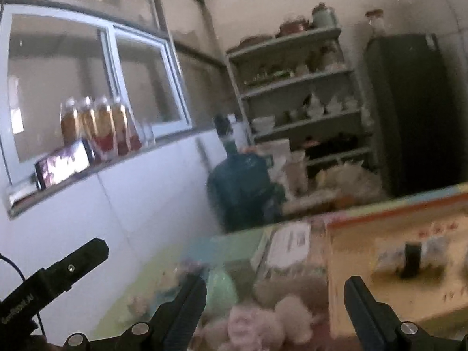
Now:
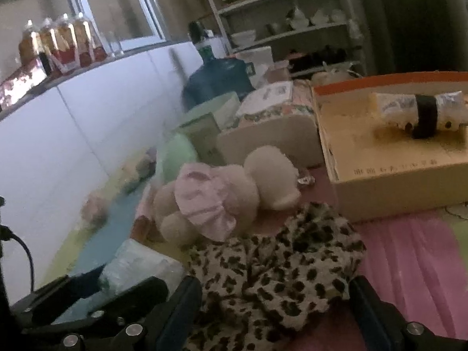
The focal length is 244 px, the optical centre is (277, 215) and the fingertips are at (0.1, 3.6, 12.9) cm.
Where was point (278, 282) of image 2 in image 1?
out of view
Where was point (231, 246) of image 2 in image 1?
out of view
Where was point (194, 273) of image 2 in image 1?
out of view
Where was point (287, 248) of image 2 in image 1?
out of view
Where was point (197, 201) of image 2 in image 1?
[244, 338]
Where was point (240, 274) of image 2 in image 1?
out of view
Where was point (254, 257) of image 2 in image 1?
out of view
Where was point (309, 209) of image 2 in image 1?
out of view
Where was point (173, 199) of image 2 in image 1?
[226, 334]
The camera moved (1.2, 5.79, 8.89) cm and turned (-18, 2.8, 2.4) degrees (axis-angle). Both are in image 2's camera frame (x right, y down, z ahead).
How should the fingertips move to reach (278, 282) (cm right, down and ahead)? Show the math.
Match in image 1: out of view, so can't triangulate
Depth ≈ 10.6 cm
Right of the camera = (x - centre x) × depth / focal length = (278 - 277) × 10.6 / 244 = 0.0 cm
Down from the camera = (y - centre y) × depth / focal length = (282 - 215) × 10.6 / 244 = 2.9 cm
Offset = (right, down, depth) - fingertips = (0.0, 2.9, 10.6) - (0.1, 3.6, 12.9) = (-0.1, -0.7, -2.3) cm
Between the fingers? maybe
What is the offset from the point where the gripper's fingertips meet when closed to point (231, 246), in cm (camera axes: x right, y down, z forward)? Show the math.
Match in image 1: out of view, so can't triangulate
Depth ≈ 13.7 cm
Right of the camera = (x - centre x) × depth / focal length = (231 - 277) × 13.7 / 244 = -2.6 cm
Down from the camera = (y - centre y) × depth / focal length = (246 - 215) × 13.7 / 244 = 1.7 cm
Offset = (right, down, depth) - fingertips = (-2.6, 1.7, 13.7) - (0.1, 3.6, 12.9) = (-2.7, -1.9, 0.8) cm
Between the fingers? maybe
